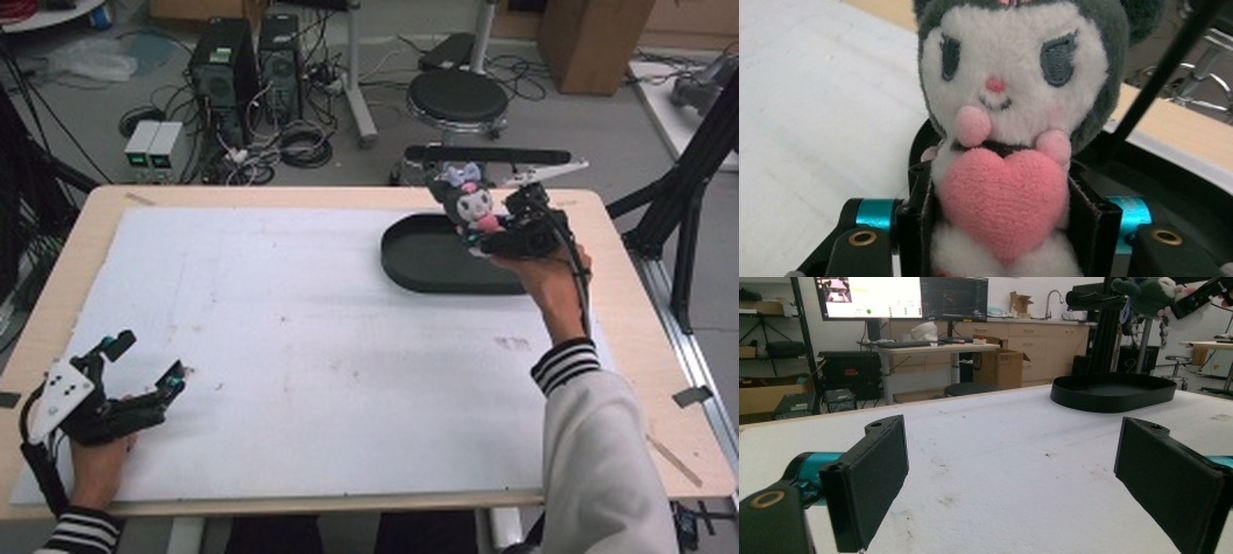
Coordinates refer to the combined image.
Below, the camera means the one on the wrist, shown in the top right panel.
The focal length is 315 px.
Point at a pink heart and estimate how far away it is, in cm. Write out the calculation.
Location: (1005, 200)
Opposite edges: (959, 157), (1051, 229)
Size in the image = √((1051 − 959)² + (229 − 157)²) = 117 px
Physical size ≈ 2.9 cm
Distance from the camera = focal length × physical size ÷ size in the image = 315 × 2.9 ÷ 117 = 7.8 cm
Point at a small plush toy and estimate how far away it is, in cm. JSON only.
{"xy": [1009, 144], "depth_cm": 7.9}
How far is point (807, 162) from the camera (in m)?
0.300
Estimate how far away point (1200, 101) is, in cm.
102.0
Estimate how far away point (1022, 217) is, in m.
0.072
